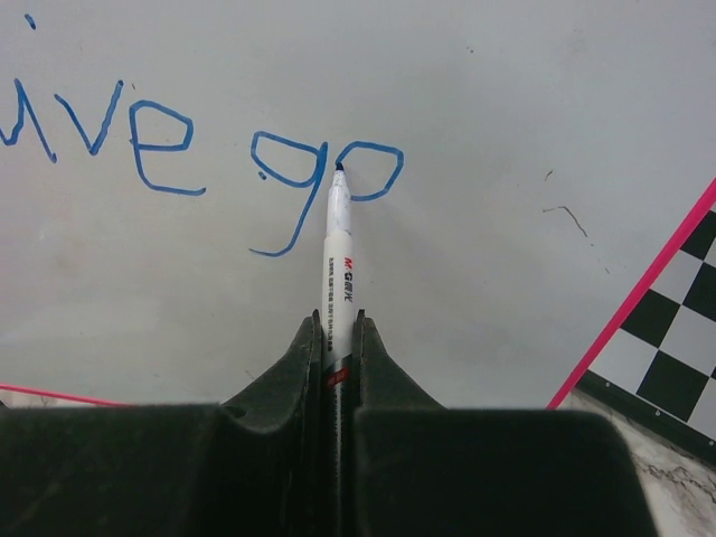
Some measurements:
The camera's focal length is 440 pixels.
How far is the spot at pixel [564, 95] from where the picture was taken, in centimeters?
15 centimeters or so.
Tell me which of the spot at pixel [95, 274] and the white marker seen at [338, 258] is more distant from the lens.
Farther: the spot at pixel [95, 274]
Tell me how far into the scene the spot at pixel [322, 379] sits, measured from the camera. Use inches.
Roughly 4 inches.
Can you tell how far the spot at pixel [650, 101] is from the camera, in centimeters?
It's roughly 15 centimeters from the lens.
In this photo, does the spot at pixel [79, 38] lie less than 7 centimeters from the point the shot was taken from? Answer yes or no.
No
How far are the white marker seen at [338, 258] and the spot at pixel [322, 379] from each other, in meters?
~0.06 meters
